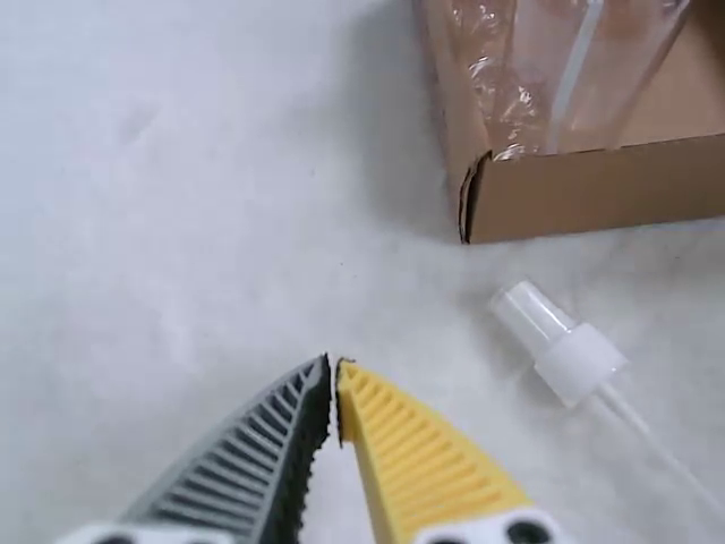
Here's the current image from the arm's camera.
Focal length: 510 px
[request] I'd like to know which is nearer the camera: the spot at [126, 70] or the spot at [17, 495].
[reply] The spot at [17, 495]
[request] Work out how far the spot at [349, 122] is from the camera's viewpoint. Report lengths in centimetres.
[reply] Approximately 22.7 centimeters
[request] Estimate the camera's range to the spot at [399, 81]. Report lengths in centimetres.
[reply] Approximately 23.7 centimeters
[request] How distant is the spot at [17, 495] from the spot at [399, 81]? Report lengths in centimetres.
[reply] Approximately 21.8 centimeters
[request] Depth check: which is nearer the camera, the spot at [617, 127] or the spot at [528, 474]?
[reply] The spot at [528, 474]
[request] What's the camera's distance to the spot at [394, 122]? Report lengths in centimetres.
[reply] Approximately 22.5 centimeters
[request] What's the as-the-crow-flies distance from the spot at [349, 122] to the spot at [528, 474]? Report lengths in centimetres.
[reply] Approximately 15.7 centimeters
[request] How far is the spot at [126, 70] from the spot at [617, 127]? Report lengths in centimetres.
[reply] Approximately 22.9 centimeters
